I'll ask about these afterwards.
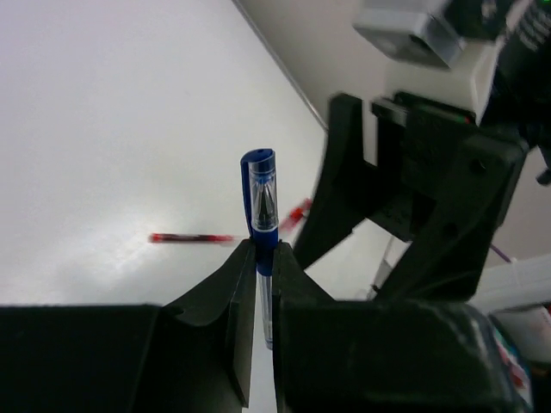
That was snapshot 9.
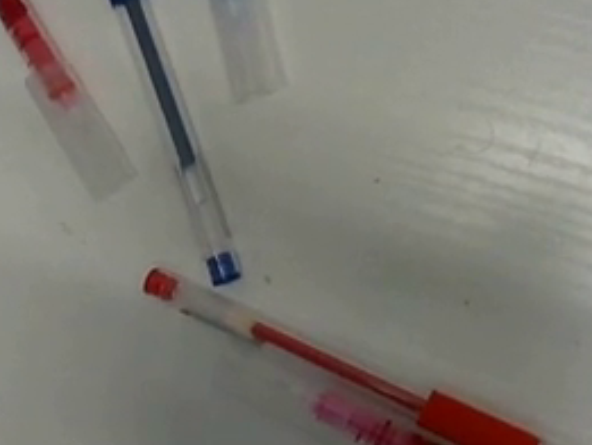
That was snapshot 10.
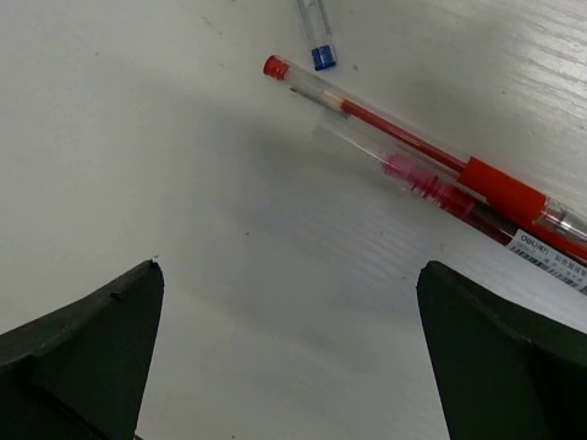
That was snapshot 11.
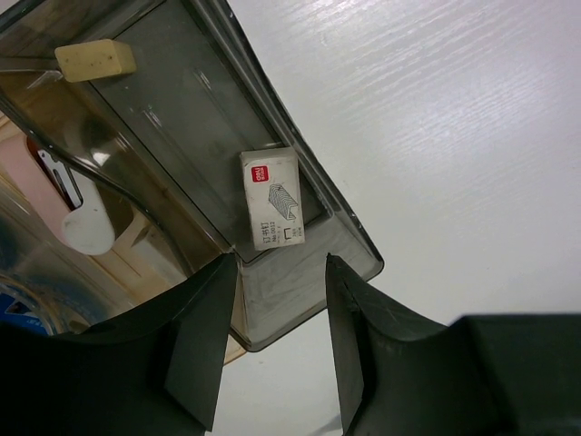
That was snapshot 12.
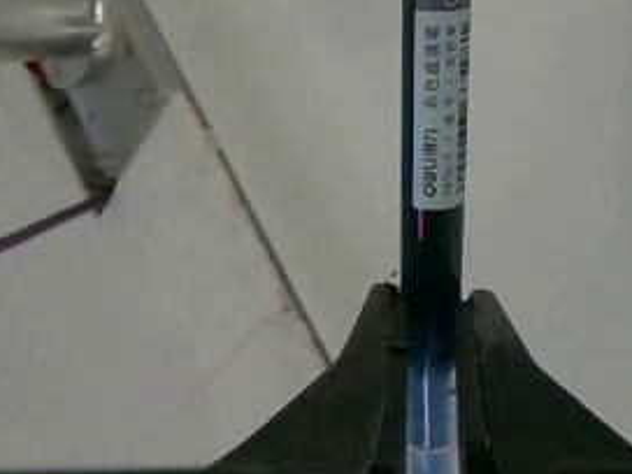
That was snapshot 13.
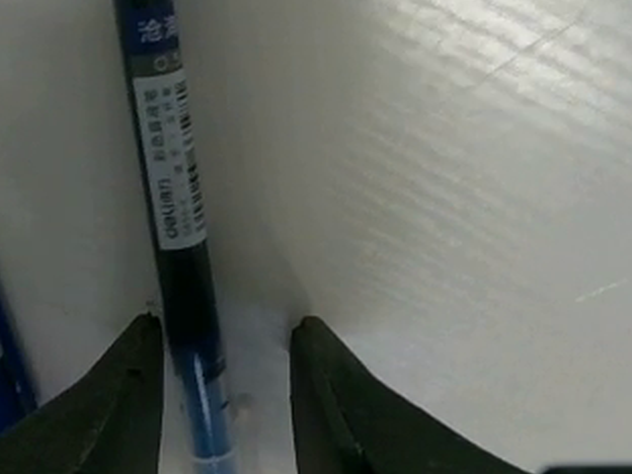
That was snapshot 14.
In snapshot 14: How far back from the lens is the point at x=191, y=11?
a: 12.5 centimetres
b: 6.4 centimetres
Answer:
a
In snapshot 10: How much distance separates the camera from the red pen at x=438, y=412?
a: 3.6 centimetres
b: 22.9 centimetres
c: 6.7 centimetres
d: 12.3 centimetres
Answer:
b
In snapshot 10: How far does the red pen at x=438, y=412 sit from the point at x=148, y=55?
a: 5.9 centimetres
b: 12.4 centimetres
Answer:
b
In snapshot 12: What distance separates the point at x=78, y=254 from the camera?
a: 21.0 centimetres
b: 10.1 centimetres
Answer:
a
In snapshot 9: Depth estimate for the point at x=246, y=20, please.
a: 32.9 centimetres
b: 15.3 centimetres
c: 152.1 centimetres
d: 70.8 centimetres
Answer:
d
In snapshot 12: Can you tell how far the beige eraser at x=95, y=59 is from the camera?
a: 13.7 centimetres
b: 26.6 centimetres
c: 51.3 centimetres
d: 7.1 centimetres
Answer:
a
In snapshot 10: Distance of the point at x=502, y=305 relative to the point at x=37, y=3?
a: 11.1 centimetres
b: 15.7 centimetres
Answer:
b
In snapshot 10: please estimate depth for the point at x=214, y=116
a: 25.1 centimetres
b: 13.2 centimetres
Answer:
a
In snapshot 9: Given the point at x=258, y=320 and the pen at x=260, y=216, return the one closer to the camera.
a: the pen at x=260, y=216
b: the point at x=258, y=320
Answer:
a
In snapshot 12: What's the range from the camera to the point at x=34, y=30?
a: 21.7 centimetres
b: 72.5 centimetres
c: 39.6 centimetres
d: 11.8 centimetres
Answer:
d
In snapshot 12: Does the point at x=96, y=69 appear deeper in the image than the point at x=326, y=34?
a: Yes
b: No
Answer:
b
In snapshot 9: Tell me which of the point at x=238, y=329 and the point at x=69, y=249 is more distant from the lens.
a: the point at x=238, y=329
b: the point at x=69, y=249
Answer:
b
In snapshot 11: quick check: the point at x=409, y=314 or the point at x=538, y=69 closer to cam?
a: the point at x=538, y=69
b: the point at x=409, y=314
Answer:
a
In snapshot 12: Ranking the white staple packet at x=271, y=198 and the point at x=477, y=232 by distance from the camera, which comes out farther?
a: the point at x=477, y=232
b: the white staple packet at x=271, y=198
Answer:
a
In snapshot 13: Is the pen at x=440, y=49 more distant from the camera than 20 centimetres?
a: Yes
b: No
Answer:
b
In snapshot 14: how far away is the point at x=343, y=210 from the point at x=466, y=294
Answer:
2.9 centimetres
